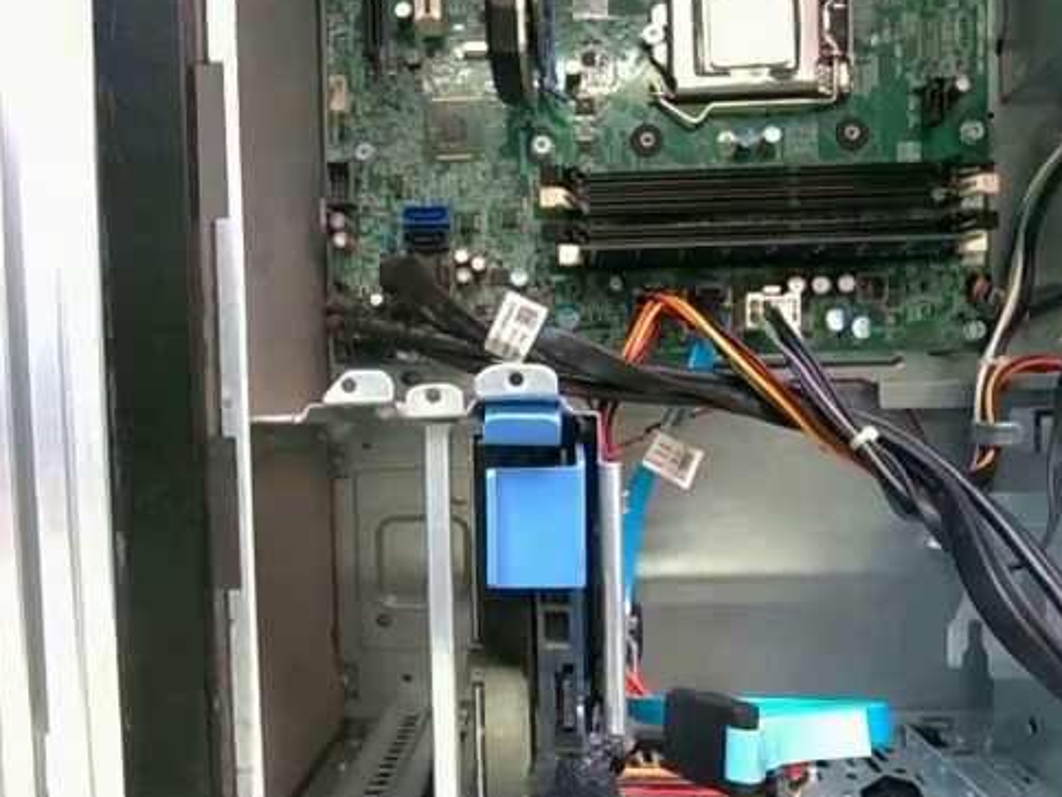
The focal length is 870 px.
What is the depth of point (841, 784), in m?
0.30
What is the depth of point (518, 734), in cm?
19.4
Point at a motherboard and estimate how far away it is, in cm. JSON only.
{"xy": [591, 113], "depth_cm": 32.0}
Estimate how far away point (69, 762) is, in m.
0.36
